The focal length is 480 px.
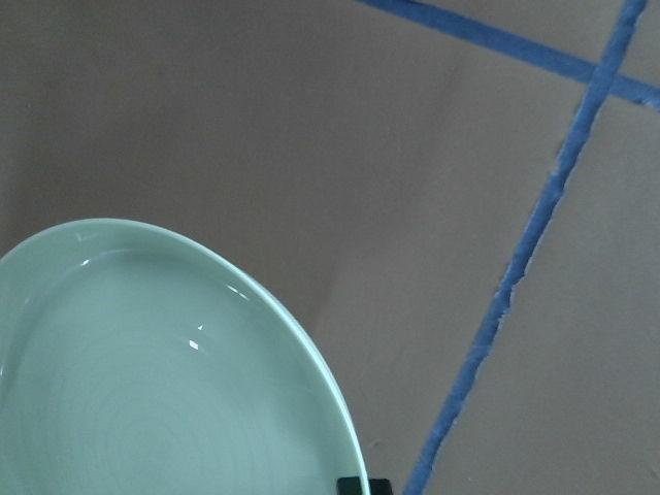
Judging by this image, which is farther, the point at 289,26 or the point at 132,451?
the point at 289,26

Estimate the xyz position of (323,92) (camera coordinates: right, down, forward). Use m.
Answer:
(-0.003, -0.080, 0.244)

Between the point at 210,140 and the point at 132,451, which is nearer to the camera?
the point at 132,451

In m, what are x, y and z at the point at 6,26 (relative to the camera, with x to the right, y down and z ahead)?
(-0.174, -0.120, 0.255)

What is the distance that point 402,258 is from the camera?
247 mm

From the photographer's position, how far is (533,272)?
240 millimetres

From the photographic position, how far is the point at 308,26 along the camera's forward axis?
24.2 centimetres

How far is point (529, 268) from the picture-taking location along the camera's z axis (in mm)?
240

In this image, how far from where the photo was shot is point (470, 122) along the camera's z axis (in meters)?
0.237

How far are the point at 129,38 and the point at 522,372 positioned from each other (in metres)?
0.268

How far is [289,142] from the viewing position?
0.814ft

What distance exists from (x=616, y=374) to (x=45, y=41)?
13.59 inches

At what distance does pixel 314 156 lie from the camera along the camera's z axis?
0.248m

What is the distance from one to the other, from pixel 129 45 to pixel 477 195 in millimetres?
197

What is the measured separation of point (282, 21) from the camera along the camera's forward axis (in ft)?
0.797

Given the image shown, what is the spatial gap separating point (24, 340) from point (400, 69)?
208 mm

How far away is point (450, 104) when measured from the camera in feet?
0.780

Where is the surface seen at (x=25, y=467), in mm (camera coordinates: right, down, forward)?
(-128, 91, 199)

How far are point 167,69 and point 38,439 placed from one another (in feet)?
0.604

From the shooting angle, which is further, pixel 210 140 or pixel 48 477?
pixel 210 140

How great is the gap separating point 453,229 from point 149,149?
0.165 m
